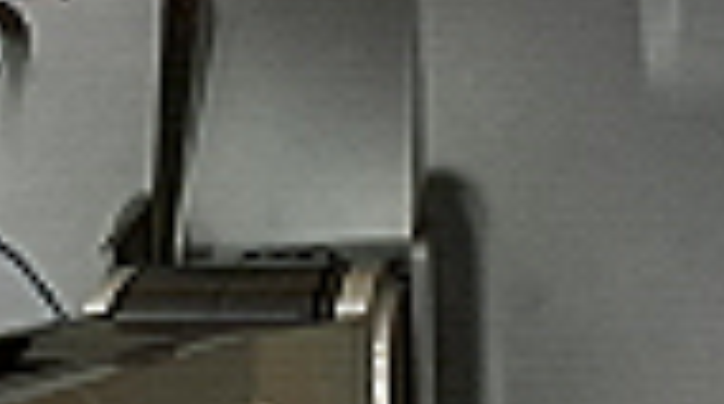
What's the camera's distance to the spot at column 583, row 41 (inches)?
16.5 inches
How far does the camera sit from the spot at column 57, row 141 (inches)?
20.1 inches
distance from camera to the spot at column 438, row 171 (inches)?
16.6 inches
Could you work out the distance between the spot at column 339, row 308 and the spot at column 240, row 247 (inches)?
6.5 inches
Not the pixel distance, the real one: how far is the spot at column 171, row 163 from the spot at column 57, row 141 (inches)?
3.8 inches
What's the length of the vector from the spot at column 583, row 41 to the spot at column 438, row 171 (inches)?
4.4 inches
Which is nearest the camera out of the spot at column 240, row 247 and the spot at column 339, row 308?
the spot at column 339, row 308
